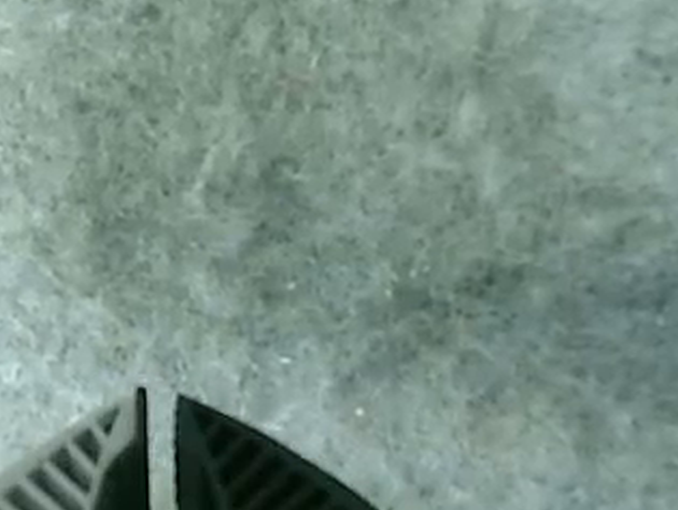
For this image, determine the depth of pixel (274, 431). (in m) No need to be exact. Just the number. 0.13
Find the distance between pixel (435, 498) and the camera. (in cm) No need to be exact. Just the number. 13
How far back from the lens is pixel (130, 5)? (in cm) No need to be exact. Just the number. 12
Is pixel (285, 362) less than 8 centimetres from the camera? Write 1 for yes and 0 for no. 0
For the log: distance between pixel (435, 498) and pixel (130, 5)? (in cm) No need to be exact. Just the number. 7
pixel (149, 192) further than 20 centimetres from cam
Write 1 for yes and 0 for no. 0
